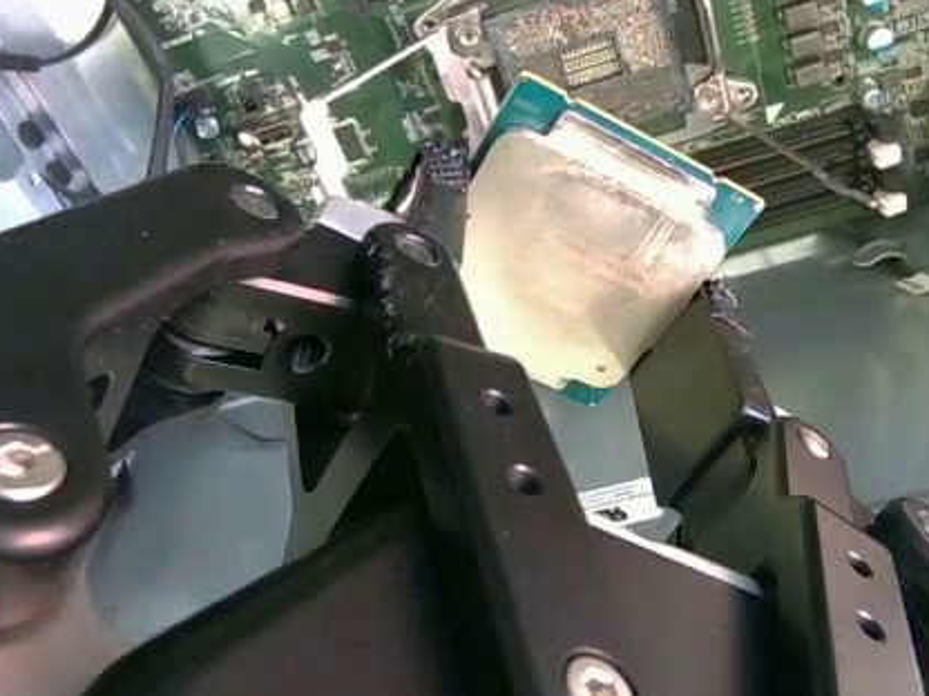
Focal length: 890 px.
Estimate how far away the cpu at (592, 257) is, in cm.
14.8
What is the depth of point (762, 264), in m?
0.337
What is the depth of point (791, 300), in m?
0.316
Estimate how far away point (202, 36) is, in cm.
29.5
